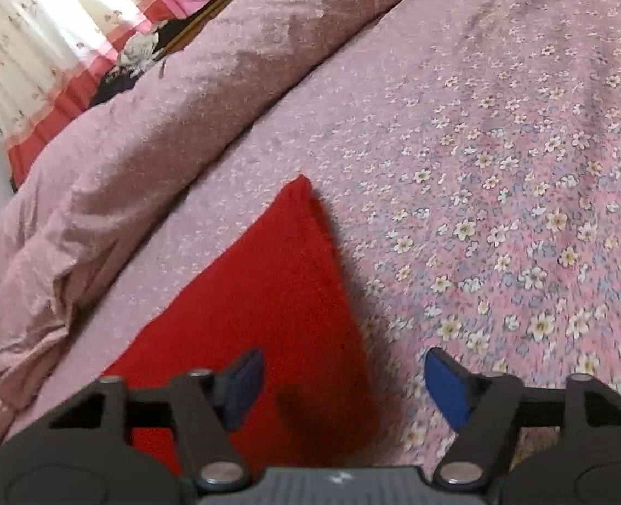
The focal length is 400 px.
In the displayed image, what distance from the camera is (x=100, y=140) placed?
976 mm

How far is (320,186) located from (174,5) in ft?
8.735

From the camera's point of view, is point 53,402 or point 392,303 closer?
point 392,303

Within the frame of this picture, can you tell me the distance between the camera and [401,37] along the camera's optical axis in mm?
471

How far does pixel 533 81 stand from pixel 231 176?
0.413 meters

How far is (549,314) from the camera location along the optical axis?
5.70 inches

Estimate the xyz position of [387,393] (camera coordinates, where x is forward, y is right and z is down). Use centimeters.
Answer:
(16.8, 3.3, 6.2)

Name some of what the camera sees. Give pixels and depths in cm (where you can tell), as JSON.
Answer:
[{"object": "quilt", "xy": [172, 128], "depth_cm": 60.3}, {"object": "red knit garment", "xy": [255, 314]}, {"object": "flowered bed", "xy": [584, 221], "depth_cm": 15.4}]

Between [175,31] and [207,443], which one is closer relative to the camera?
[207,443]

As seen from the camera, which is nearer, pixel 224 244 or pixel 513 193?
pixel 513 193

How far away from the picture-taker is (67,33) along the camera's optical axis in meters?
2.156

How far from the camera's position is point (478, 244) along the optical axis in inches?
7.58

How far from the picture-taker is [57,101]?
2.246m

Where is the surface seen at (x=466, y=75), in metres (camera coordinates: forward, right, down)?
(0.297, 0.126, -0.147)

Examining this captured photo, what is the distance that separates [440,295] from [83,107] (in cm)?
284.3

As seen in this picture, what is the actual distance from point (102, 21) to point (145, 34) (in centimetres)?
40.4

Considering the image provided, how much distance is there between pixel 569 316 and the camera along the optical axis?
0.450ft

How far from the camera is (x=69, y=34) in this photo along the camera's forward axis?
2170mm
